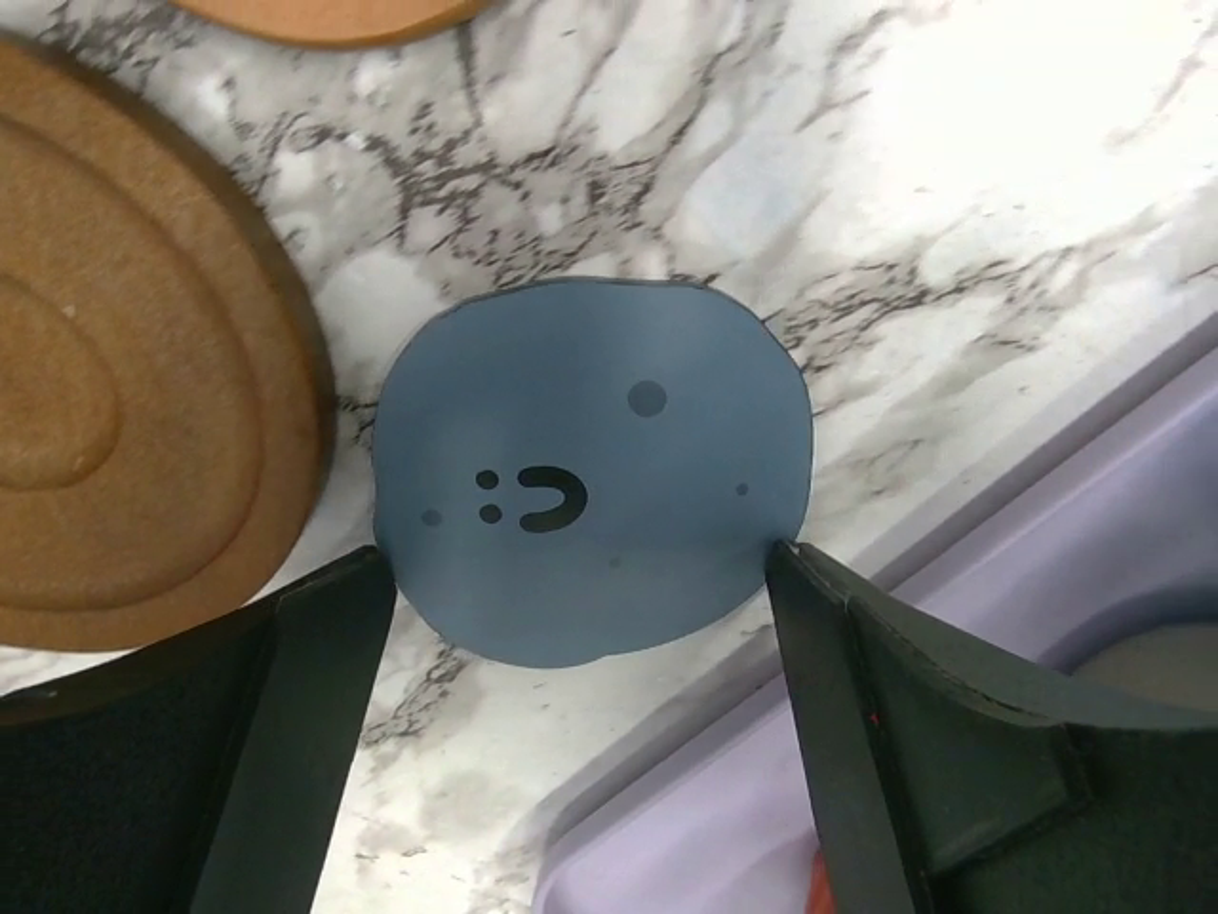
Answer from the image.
Prompt: Does a 5.7 inches opening suffice to grasp the grey-blue coaster at 590,496 across its width? Format: JSON
Response: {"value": true}

Prompt: Could you estimate how far the large dark brown coaster at 115,457 is from the camera (inches)? No need to be exact. Format: JSON
Response: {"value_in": 5}

